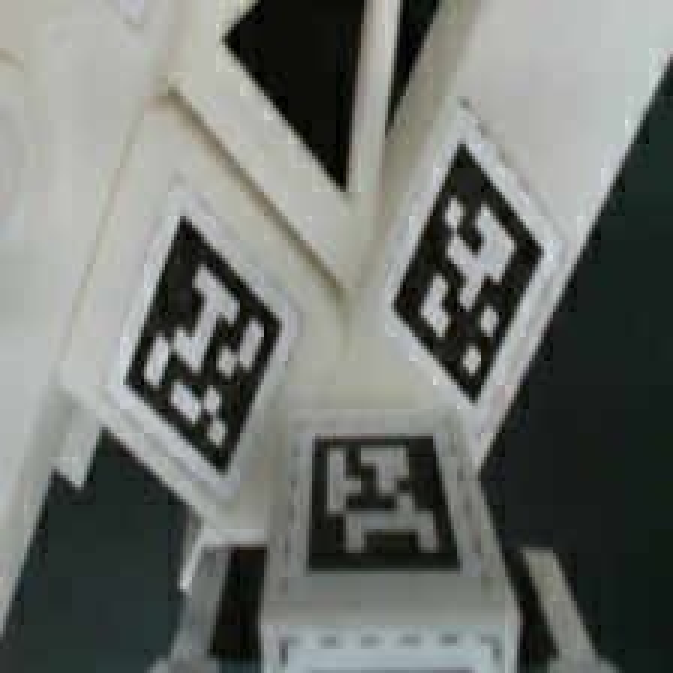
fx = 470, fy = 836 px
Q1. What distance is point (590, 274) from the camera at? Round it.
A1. Somewhere near 19 centimeters.

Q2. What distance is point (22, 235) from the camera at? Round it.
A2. Somewhere near 8 centimeters.

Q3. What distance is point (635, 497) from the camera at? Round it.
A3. Somewhere near 21 centimeters.

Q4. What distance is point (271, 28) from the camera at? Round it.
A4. Somewhere near 16 centimeters.

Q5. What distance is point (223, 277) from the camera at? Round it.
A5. Somewhere near 8 centimeters.

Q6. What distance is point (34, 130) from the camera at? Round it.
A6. Somewhere near 7 centimeters.

